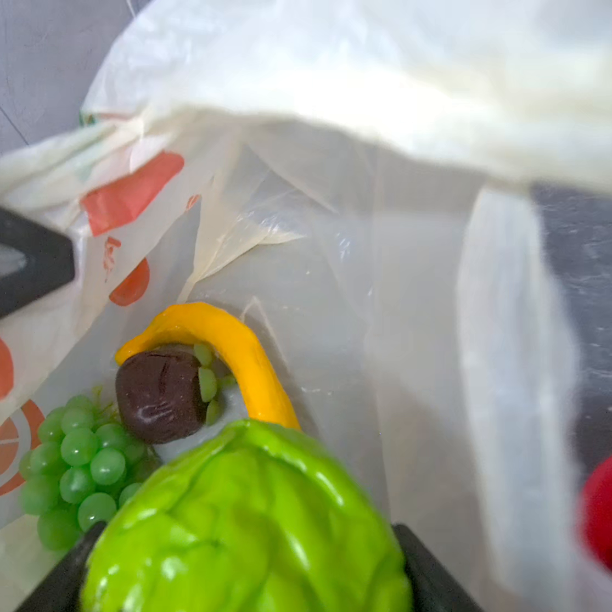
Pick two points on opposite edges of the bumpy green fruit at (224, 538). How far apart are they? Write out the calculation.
Actual size ≈ 5.8 cm
Opposite edges: (100, 538), (395, 538)
Apparent size = 395 - 100 = 295 px
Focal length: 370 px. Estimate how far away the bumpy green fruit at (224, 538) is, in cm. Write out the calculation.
Depth = focal length * actual size / apparent size = 370 * 5.8 / 295 = 7.3 cm
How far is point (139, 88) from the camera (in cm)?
11.1
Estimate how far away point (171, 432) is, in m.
0.231
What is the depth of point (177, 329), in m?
0.267
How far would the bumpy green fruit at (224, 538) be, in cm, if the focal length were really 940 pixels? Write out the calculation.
Depth = focal length * actual size / apparent size = 940 * 5.8 / 295 = 18.5 cm
